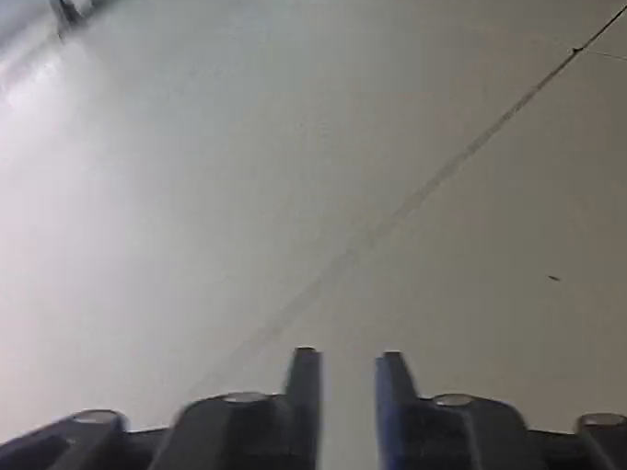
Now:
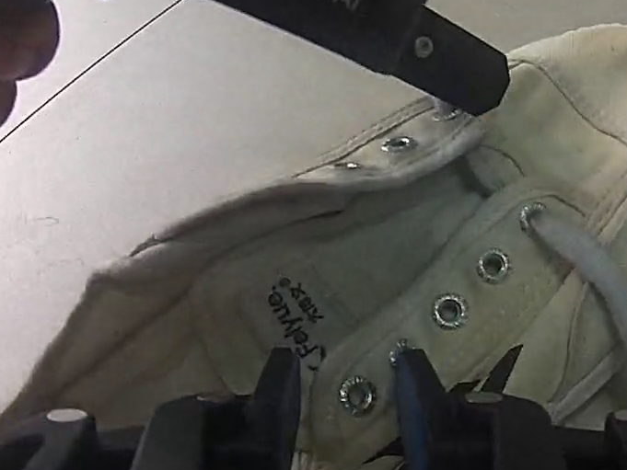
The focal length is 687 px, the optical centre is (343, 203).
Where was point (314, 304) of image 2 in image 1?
out of view
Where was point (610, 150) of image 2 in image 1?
out of view
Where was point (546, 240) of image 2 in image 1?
out of view
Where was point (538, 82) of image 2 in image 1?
out of view
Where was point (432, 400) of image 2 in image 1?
on the gripper
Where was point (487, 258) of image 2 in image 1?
out of view
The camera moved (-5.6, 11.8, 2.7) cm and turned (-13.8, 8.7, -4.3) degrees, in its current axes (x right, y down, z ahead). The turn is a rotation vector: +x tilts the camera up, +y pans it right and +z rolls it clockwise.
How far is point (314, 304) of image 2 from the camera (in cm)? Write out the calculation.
Match in image 1: out of view, so can't triangulate
Estimated depth ~ 15.6 cm
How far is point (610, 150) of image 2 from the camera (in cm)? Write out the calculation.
Match in image 1: out of view, so can't triangulate
Estimated depth ~ 16.9 cm
